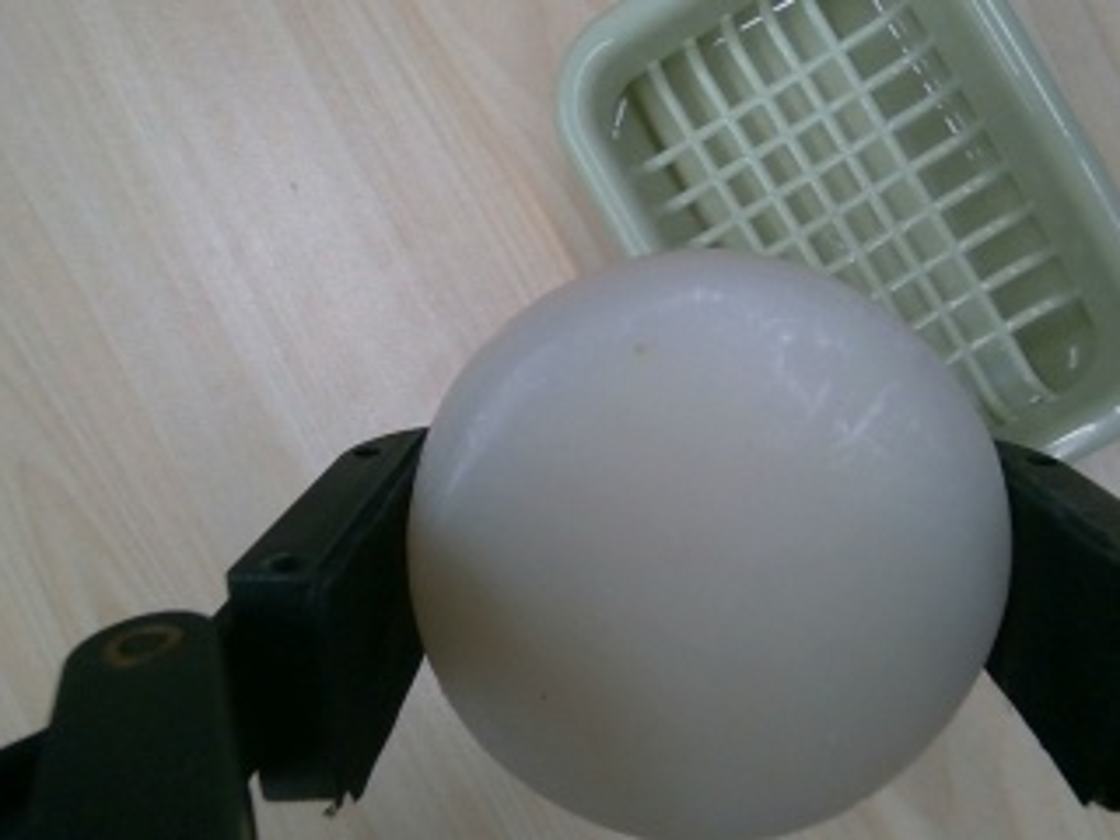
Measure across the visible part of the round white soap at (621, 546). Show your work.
True size: about 6.3 cm
Edges: (411, 546), (1006, 546)
Size in the image = 1006 - 411 = 595 px
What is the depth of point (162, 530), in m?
0.197
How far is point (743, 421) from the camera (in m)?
0.071
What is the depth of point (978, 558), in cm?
7.7
